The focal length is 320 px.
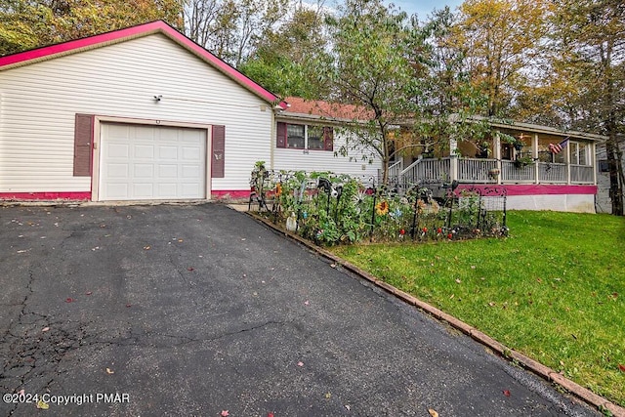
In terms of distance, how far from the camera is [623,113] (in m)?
10.8

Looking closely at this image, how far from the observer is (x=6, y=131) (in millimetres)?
8164

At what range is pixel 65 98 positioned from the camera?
8.70 metres

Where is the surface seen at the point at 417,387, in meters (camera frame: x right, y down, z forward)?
(0.76, 1.29, 2.30)

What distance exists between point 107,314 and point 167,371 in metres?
1.19

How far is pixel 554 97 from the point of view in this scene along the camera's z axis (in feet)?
57.4

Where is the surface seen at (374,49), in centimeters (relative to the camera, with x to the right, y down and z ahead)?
(132, -338, 680)

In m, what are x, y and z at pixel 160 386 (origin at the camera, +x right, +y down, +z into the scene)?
(-1.01, 1.18, 2.13)

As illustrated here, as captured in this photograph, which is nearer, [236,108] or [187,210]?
[187,210]

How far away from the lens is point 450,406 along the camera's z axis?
214 centimetres

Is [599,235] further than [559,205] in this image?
No

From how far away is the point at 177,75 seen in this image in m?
10.0

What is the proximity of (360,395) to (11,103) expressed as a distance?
10808 millimetres

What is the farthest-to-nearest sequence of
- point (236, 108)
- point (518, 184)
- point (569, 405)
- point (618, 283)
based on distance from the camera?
1. point (518, 184)
2. point (236, 108)
3. point (618, 283)
4. point (569, 405)

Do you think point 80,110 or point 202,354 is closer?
point 202,354

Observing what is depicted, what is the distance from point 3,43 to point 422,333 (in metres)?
18.3

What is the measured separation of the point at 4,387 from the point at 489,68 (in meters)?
23.0

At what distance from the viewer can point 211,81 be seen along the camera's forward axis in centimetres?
1051

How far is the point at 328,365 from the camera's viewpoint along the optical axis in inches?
97.4

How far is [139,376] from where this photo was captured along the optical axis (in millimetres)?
2205

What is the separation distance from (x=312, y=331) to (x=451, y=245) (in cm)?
458

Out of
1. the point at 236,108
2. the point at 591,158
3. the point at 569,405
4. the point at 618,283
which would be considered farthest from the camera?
the point at 591,158

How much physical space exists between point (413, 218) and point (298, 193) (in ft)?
8.19
